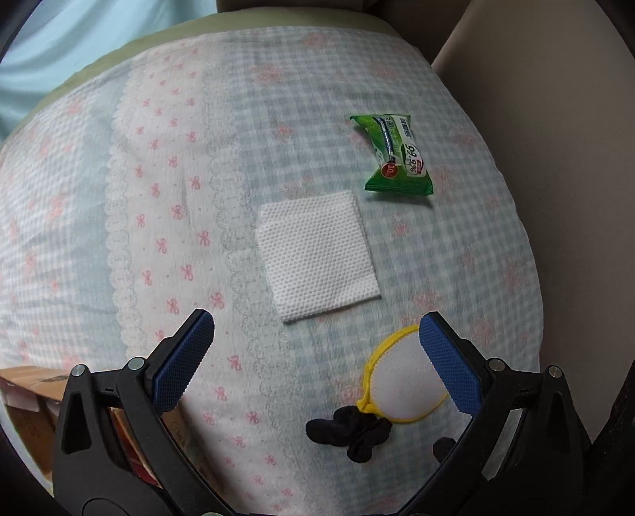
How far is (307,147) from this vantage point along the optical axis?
0.838ft

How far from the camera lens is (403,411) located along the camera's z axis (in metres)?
0.193

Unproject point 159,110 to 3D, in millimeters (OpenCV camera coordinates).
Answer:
(-209, -174, 236)

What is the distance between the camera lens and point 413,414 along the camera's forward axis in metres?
0.193

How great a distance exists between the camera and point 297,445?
0.615ft

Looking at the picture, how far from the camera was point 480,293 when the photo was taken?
0.248 meters

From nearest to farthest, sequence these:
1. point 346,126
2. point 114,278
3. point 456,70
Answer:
point 114,278 < point 346,126 < point 456,70

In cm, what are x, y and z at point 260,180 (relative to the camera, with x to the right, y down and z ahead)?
(-5.9, -6.3, 24.1)

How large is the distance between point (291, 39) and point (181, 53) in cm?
18.1

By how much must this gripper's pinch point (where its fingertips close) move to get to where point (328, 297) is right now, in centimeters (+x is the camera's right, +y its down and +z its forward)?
(0.9, 1.6, 9.4)

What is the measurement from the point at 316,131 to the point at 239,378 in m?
0.273

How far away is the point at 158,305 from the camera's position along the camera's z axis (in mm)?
199

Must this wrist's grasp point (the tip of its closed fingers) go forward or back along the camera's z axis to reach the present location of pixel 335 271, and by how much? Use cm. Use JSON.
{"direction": "forward", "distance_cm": 10.0}

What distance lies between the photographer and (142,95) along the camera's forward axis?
23.7 centimetres

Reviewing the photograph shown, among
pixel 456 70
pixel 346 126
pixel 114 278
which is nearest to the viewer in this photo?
pixel 114 278

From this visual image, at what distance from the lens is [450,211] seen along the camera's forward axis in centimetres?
26.5

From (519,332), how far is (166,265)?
0.453 m

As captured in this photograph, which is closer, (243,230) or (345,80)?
(243,230)

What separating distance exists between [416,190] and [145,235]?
0.952 ft

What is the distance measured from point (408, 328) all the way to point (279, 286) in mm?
130

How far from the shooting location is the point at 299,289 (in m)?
0.222

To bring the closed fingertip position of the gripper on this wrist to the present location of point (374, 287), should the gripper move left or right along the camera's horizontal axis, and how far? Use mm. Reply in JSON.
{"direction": "right", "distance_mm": 55}

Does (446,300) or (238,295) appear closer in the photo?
(238,295)

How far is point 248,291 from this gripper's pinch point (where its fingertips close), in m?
0.108

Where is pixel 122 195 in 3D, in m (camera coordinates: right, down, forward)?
(-0.226, -0.055, 0.211)

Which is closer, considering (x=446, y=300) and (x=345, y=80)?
(x=446, y=300)

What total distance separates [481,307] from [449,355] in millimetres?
226
